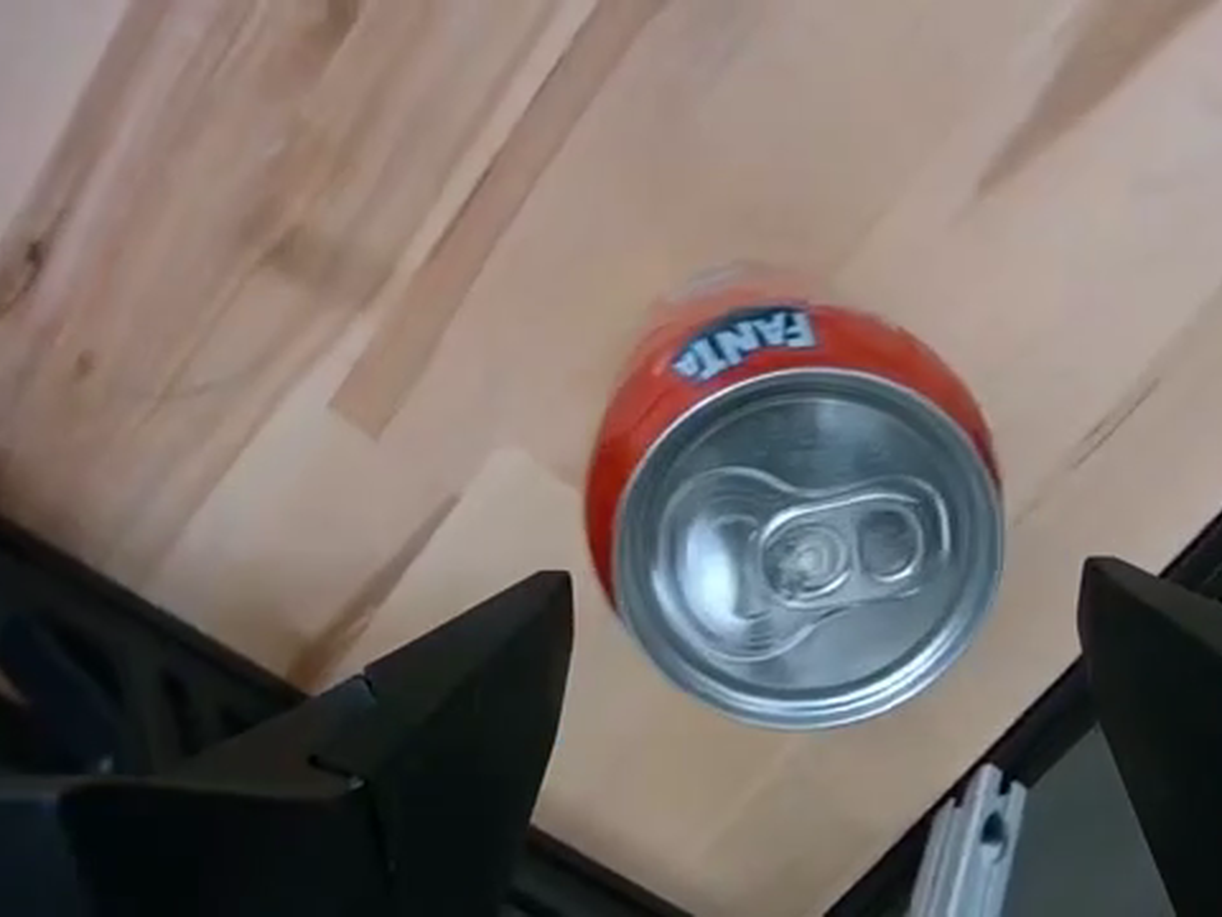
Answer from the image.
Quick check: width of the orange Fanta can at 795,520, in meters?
0.062 meters

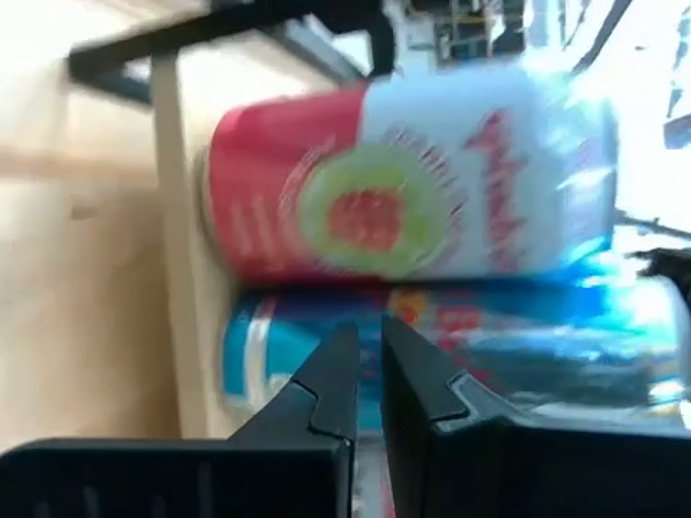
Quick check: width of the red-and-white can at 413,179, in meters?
0.059 meters

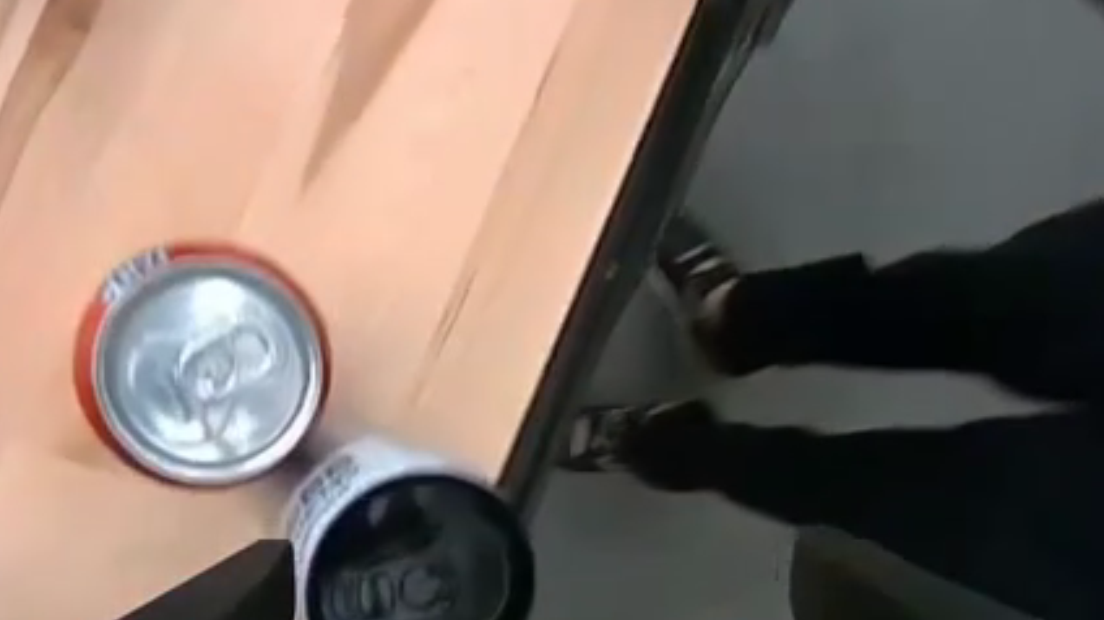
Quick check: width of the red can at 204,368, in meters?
0.057 meters

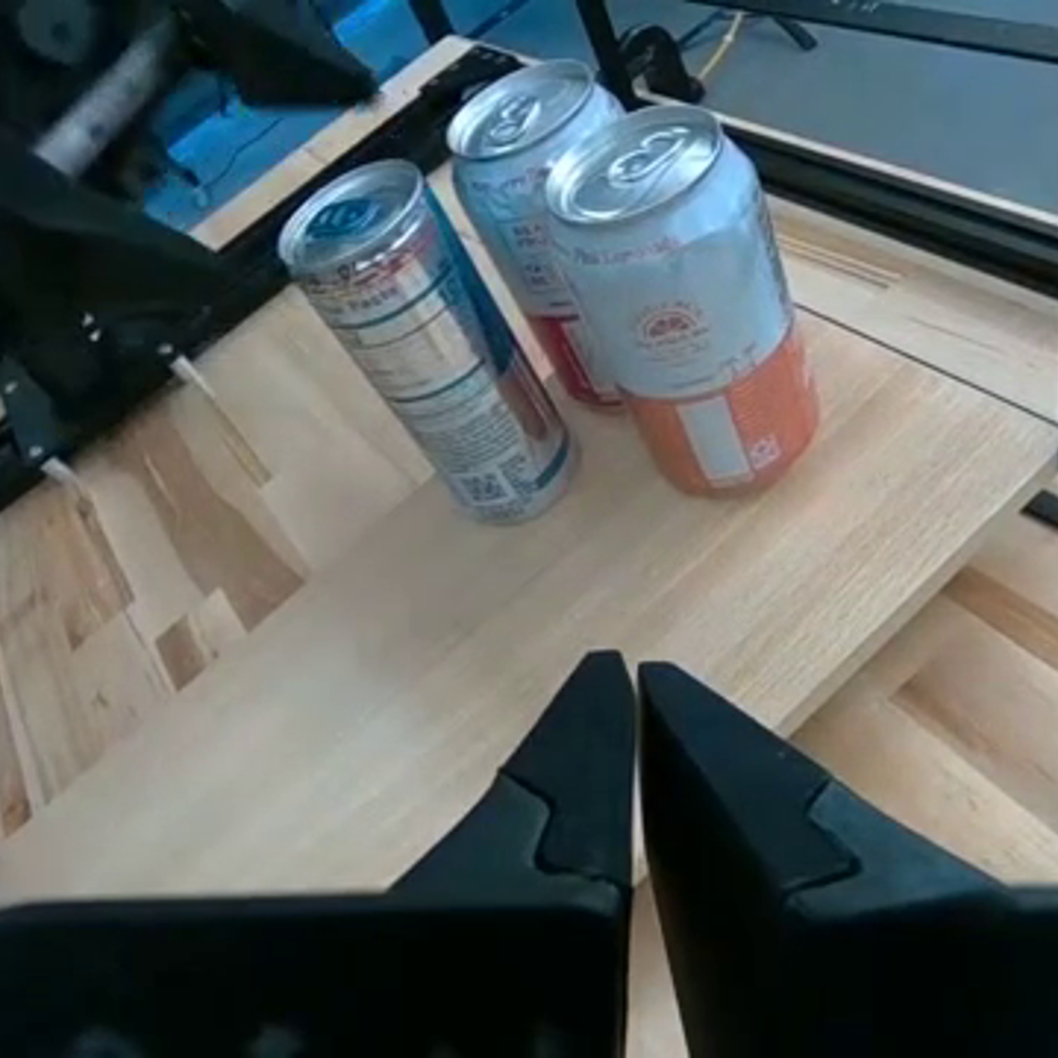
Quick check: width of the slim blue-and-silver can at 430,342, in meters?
0.050 meters

